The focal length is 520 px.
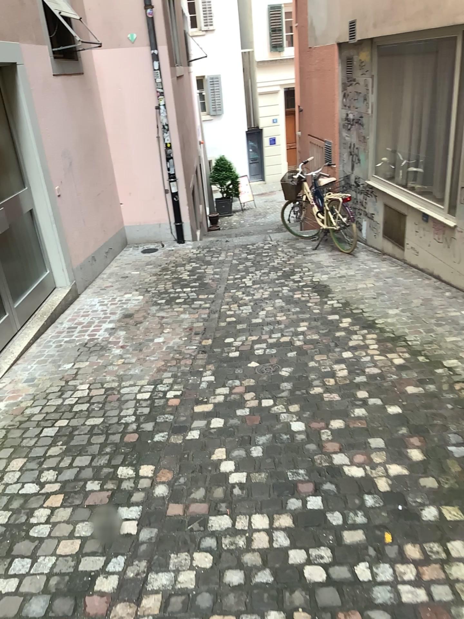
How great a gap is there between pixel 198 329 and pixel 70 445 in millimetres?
1873

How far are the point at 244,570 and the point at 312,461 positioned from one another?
0.75 metres

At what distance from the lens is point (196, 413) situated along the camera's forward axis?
318 cm

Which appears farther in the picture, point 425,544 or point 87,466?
point 87,466

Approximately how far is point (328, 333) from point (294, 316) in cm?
51

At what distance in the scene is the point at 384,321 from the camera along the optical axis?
4.25 m

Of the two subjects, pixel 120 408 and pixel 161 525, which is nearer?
pixel 161 525

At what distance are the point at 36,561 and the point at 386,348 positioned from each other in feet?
8.69

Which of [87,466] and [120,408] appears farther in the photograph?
[120,408]

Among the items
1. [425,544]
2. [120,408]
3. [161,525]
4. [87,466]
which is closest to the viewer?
[425,544]

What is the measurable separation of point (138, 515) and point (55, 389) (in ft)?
5.30

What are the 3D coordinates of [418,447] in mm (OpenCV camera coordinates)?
(953, 736, 2627)

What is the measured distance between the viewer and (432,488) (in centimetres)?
235

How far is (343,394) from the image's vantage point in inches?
126

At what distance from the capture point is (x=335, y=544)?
2086 millimetres

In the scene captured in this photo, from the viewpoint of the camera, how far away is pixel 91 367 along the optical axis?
13.2 ft

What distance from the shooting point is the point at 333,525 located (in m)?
2.18

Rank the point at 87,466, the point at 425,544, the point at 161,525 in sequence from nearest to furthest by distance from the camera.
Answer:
the point at 425,544 → the point at 161,525 → the point at 87,466

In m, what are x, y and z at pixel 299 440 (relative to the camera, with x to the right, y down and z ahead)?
(0.37, 0.74, 2.79)

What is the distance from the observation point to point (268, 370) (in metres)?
3.66

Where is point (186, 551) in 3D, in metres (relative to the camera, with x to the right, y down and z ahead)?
(-0.18, 1.01, 2.10)

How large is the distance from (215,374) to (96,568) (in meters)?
1.78

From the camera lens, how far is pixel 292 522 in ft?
7.26
